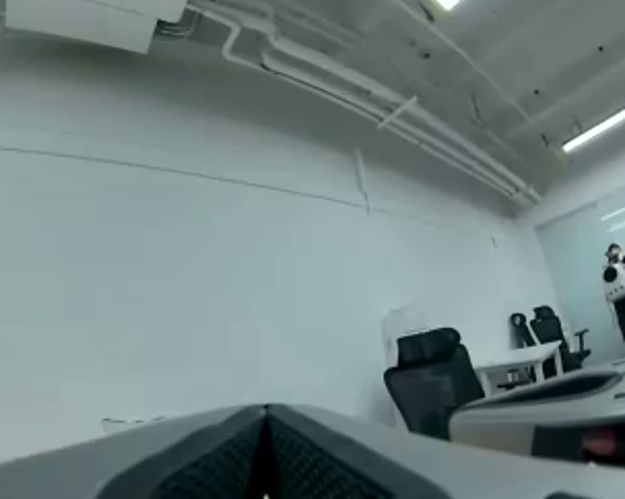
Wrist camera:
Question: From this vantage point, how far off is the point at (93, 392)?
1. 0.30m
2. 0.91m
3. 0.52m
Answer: 2

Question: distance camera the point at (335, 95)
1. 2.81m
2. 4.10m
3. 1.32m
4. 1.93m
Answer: 4

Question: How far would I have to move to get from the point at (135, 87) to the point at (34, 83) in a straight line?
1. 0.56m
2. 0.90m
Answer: 1

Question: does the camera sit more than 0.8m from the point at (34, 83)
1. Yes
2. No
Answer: 1

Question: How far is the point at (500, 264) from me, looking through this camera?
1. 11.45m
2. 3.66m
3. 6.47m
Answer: 2

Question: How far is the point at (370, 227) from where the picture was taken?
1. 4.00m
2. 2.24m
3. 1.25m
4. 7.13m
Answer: 2

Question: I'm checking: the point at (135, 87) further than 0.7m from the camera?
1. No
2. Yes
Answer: 2

